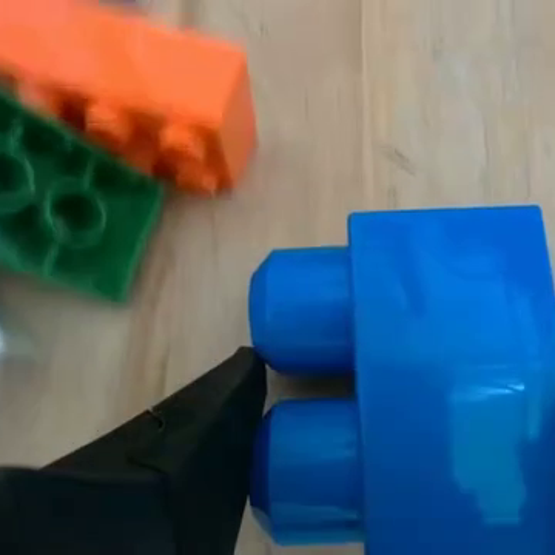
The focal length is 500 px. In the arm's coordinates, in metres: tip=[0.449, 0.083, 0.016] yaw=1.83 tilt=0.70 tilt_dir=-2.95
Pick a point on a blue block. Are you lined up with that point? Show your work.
Blue block: at (452, 370)
Where the gripper would land if lowered vertically: (395, 364)
Error right in the image ≈ 0.007 m
Error up in the image ≈ -0.005 m
Image right, in the arm's axes = (cos(yaw), sin(yaw)) = (cos(1.83), sin(1.83)) = (-0.256, 0.967)
Image up, in the arm's axes = (-sin(yaw), cos(yaw)) = (-0.967, -0.256)
Move = error right × image right + error up × image up = 0.007 × (-0.256, 0.967) + (-0.005) × (-0.967, -0.256) = (0.003, 0.008) m
New position = tip + move = (0.449, 0.083) + (0.003, 0.008) = (0.452, 0.091) m
Length of the move = √(0.003² + 0.008²) = 0.009 m
Lined up (within 0.02 m)? 0.009 < 0.02, so yes
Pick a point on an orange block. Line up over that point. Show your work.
Orange block: at (84, 77)
Where the gripper would land if lowered vertically: (395, 364)
Error right in the image ≈ -0.063 m
Error up in the image ≈ 0.050 m
Image right, in the arm's axes = (cos(yaw), sin(yaw)) = (cos(1.83), sin(1.83)) = (-0.256, 0.967)
Image up, in the arm's axes = (-sin(yaw), cos(yaw)) = (-0.967, -0.256)
Move = error right × image right + error up × image up = -0.063 × (-0.256, 0.967) + 0.050 × (-0.967, -0.256) = (-0.032, -0.074) m
New position = tip + move = (0.449, 0.083) + (-0.032, -0.074) = (0.417, 0.009) m
Length of the move = √((-0.032)² + (-0.074)²) = 0.081 m
Lined up before the move (within 0.02 m)? 0.081 ≥ 0.02, so no
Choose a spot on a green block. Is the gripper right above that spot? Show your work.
Green block: at (6, 184)
Where the gripper would land if lowered vertically: (395, 364)
Error right in the image ≈ -0.077 m
Error up in the image ≈ 0.030 m
Image right, in the arm's axes = (cos(yaw), sin(yaw)) = (cos(1.83), sin(1.83)) = (-0.256, 0.967)
Image up, in the arm's axes = (-sin(yaw), cos(yaw)) = (-0.967, -0.256)
Move = error right × image right + error up × image up = -0.077 × (-0.256, 0.967) + 0.030 × (-0.967, -0.256) = (-0.009, -0.082) m
New position = tip + move = (0.449, 0.083) + (-0.009, -0.082) = (0.440, 0.001) m
Length of the move = √((-0.009)² + (-0.082)²) = 0.082 m
Lined up (within 0.02 m)? 0.082 ≥ 0.02, so no
